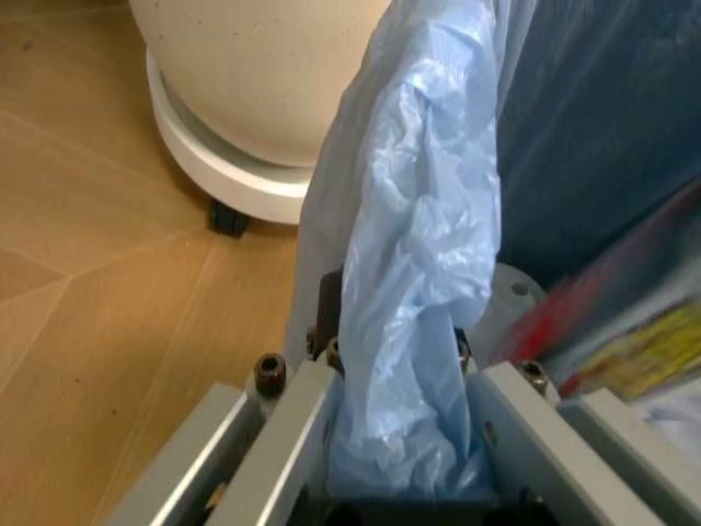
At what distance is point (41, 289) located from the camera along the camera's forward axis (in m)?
0.436

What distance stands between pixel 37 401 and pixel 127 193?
0.230m

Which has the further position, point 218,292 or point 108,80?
point 108,80

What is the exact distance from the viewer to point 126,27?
0.642m

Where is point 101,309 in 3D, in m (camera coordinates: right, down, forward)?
(-0.310, 0.043, 0.443)

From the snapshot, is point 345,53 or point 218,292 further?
point 218,292

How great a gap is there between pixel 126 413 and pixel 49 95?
412mm

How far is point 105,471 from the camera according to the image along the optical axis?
37.9 centimetres

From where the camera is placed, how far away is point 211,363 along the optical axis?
45.0 cm

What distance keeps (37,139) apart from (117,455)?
37.8cm

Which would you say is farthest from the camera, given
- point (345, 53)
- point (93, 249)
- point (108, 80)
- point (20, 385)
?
point (108, 80)

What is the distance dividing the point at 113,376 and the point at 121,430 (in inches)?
1.97

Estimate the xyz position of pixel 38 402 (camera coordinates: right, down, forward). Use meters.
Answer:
(-0.342, 0.115, 0.389)

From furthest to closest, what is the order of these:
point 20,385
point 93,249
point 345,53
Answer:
point 93,249, point 20,385, point 345,53

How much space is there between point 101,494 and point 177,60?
350mm

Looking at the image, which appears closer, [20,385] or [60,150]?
[20,385]

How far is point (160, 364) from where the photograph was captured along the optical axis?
43.4cm

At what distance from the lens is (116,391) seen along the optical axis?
411mm

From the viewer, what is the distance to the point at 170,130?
46.2cm

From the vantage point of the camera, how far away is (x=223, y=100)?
373 mm

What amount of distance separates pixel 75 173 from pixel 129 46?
8.88 inches

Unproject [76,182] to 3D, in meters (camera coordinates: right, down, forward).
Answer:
(-0.388, -0.087, 0.503)

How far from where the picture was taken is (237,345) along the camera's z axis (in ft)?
1.529
